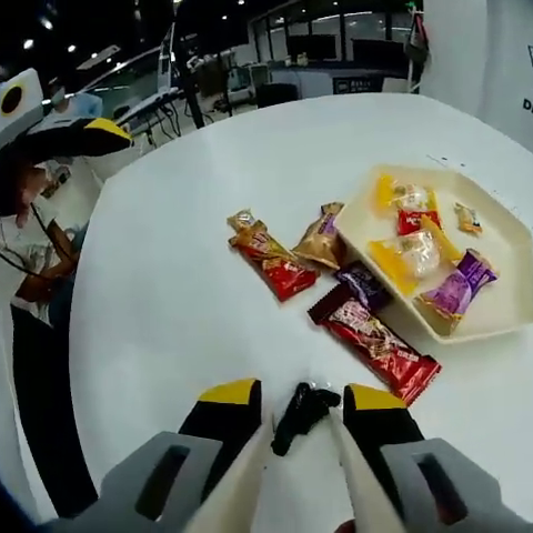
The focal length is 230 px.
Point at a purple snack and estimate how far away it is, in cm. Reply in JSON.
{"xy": [365, 285], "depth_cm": 16.8}
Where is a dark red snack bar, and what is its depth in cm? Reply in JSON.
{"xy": [408, 371], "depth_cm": 12.7}
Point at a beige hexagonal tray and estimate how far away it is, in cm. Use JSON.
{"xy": [499, 239], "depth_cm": 18.8}
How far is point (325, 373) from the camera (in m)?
0.145
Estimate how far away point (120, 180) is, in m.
0.388
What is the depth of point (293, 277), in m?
0.176
